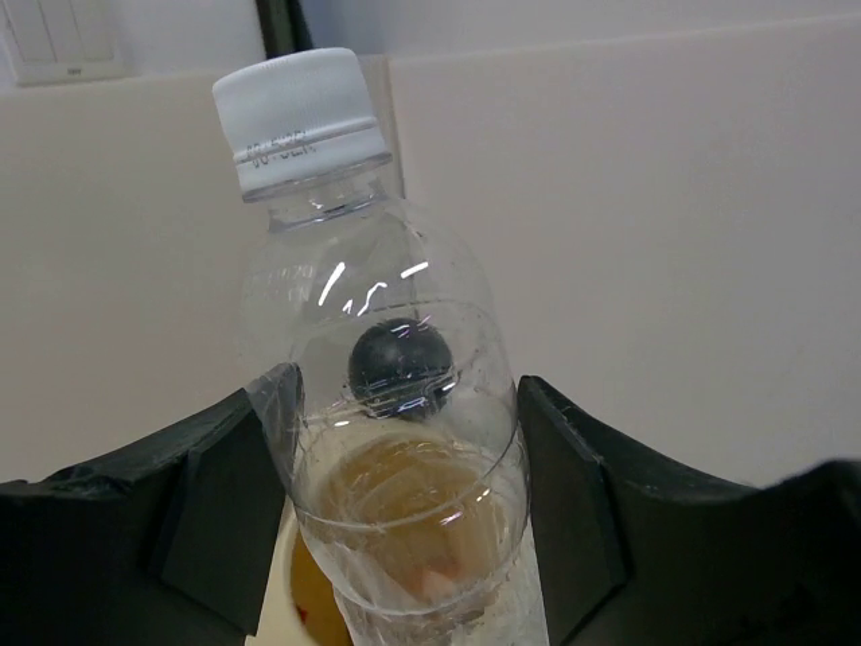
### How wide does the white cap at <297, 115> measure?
approx. 28 mm

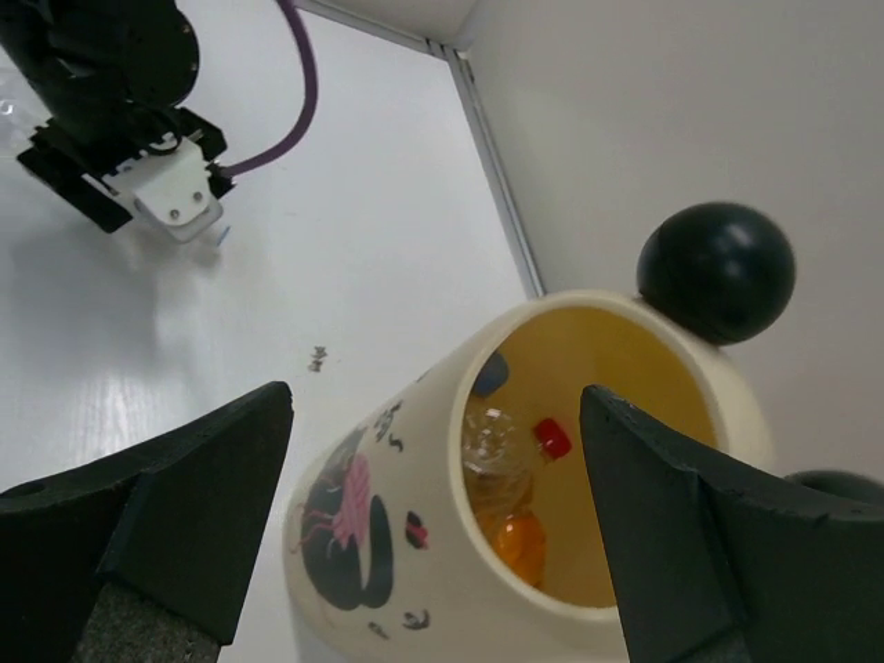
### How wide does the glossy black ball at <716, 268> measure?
approx. 68 mm

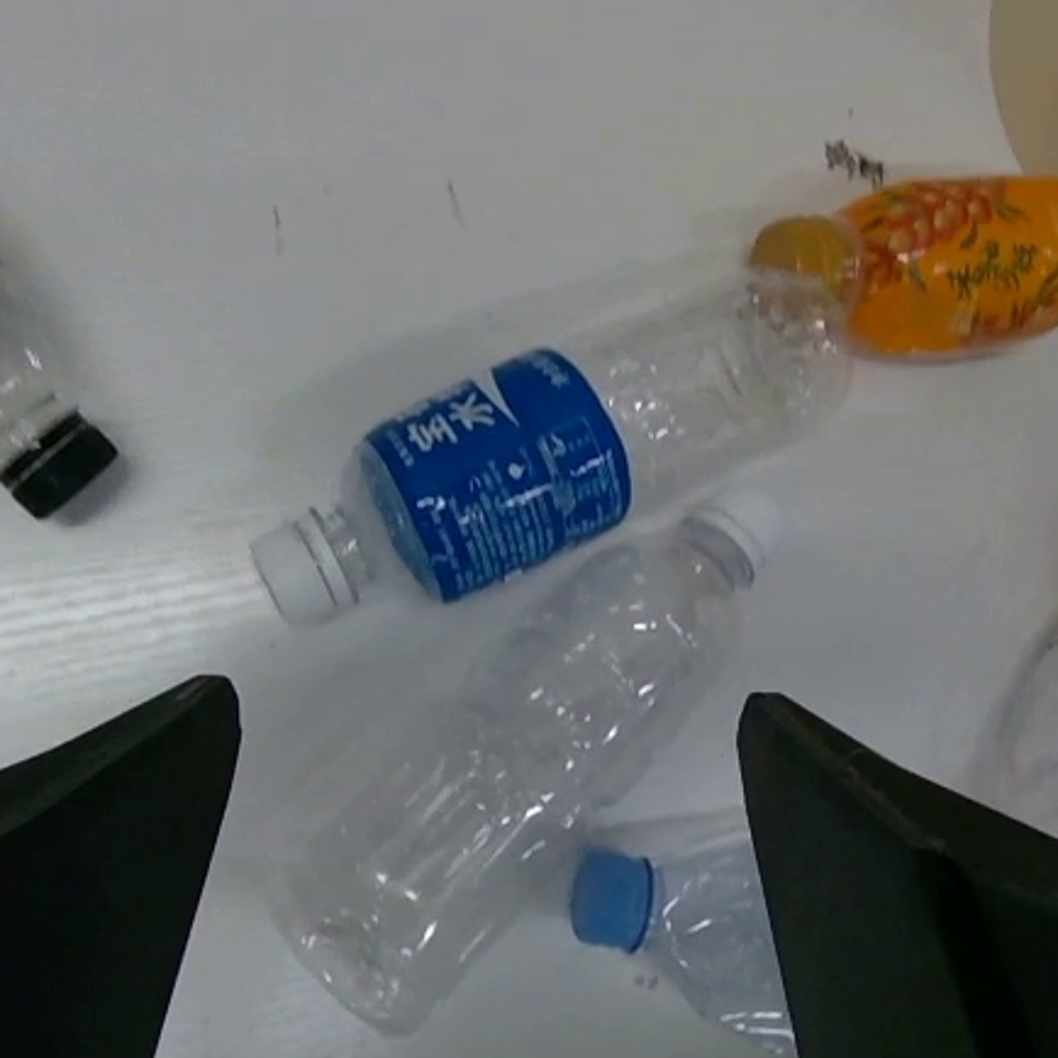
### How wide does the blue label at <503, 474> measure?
approx. 74 mm

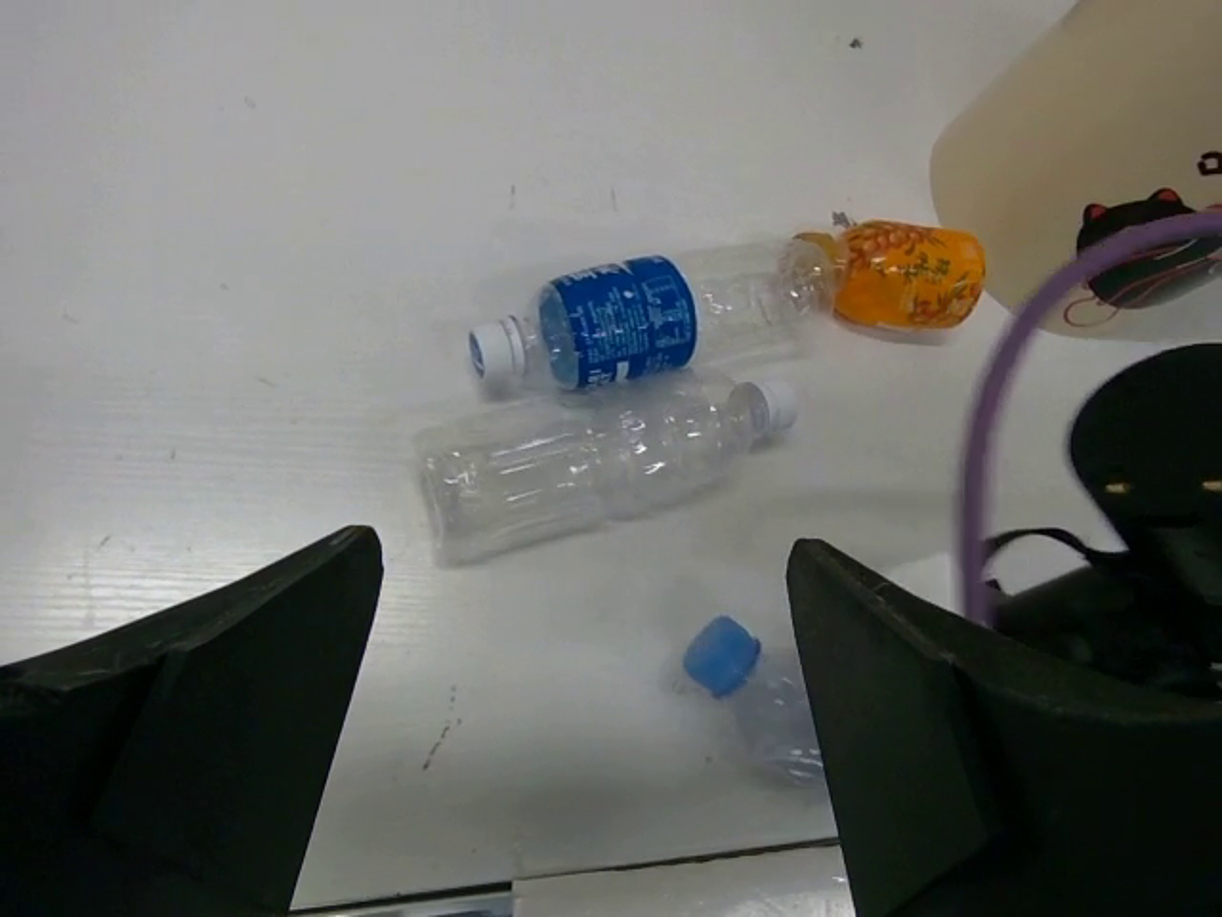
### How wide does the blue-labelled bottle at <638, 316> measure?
approx. 61 mm

